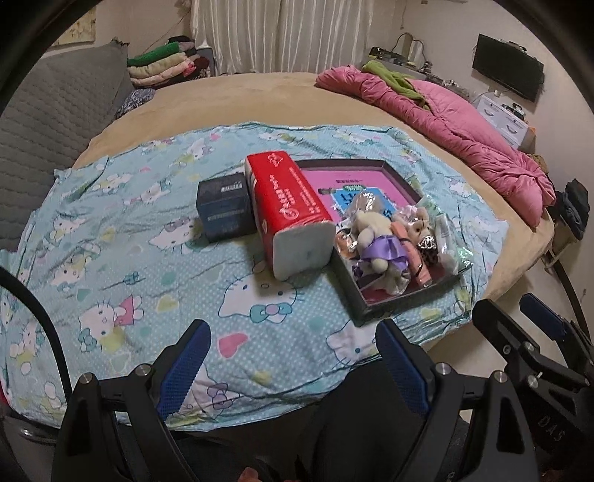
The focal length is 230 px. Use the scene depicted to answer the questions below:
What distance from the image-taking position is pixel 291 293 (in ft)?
0.93

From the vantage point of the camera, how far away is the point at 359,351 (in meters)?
0.24

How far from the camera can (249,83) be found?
3.358 feet

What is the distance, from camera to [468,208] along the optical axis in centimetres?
42.4

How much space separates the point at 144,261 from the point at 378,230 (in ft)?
1.08

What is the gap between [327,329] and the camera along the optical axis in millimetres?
253

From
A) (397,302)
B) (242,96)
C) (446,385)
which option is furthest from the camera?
(242,96)

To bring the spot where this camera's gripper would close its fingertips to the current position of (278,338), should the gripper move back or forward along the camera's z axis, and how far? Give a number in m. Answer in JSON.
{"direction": "forward", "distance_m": 0.114}

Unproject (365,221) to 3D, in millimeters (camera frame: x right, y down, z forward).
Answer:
(91, -49, 282)

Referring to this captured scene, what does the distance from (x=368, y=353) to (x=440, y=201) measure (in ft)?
1.28

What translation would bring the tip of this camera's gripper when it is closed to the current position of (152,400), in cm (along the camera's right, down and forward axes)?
(-5.0, 1.5, -7.4)

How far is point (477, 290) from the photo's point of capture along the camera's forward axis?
0.992 feet

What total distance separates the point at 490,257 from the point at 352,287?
1.138 feet

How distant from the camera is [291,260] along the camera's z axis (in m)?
0.27

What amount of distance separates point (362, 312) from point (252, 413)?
0.18 m

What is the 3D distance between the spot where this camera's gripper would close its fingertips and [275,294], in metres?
0.15

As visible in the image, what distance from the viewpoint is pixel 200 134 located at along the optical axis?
541mm

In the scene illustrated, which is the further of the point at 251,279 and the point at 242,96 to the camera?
the point at 242,96

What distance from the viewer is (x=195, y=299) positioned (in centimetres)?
26.3

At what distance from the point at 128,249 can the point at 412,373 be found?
39.2 cm

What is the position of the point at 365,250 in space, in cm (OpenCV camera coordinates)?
(8.3, -1.0, 25.8)

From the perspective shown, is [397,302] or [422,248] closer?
[397,302]

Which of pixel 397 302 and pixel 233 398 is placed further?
pixel 397 302

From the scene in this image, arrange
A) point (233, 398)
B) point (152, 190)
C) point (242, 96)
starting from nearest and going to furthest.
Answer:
point (233, 398), point (152, 190), point (242, 96)

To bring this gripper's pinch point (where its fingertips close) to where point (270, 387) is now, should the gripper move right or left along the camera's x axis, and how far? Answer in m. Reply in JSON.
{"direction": "left", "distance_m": 0.027}

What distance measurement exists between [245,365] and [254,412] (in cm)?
6.6

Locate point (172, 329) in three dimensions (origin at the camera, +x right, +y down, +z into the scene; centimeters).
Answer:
(-14.6, 8.3, 23.4)
